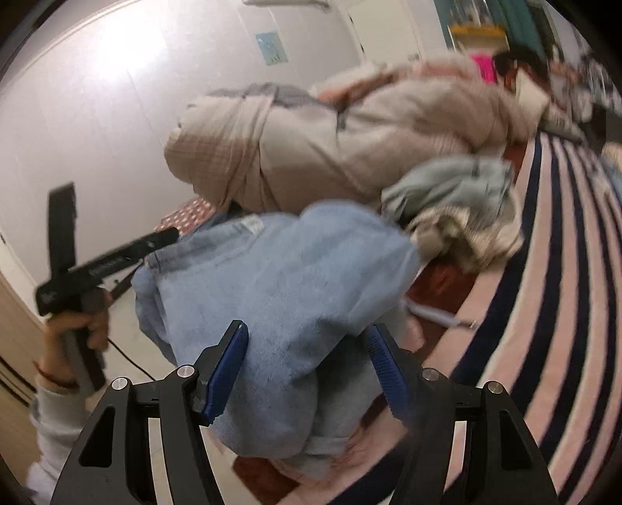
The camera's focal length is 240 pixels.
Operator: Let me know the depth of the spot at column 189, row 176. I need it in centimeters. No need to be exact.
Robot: The spot at column 189, row 176 sits about 41 centimetres away.
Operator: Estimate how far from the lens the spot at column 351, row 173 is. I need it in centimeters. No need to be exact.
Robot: 38 centimetres, roughly.
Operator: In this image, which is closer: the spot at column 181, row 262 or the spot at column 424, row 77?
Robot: The spot at column 181, row 262 is nearer the lens.
